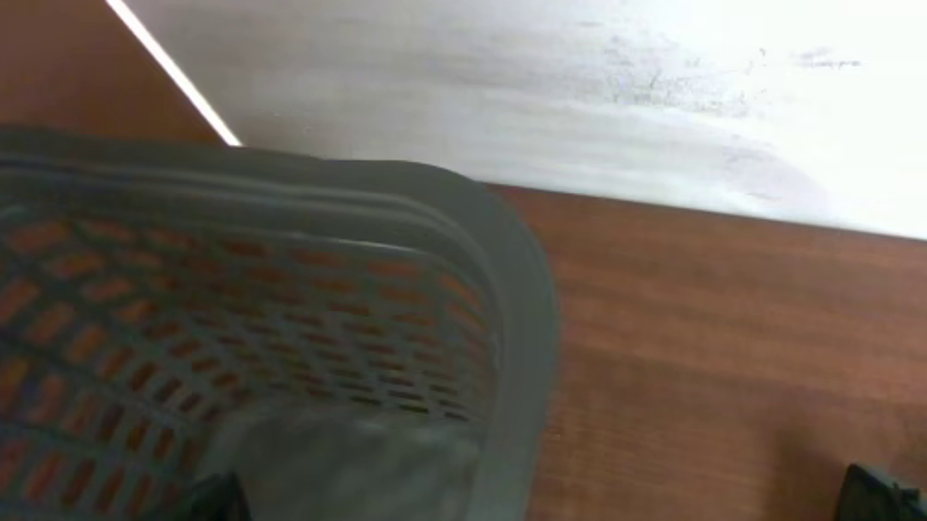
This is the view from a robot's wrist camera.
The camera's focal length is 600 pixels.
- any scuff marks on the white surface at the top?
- Yes, dark scuffs
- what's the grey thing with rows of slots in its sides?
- It's a plastic basket.
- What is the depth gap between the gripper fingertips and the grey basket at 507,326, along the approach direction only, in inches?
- 3.8 inches
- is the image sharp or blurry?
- Somewhat blurry
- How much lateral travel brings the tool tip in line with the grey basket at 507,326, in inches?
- left 0.5 inches
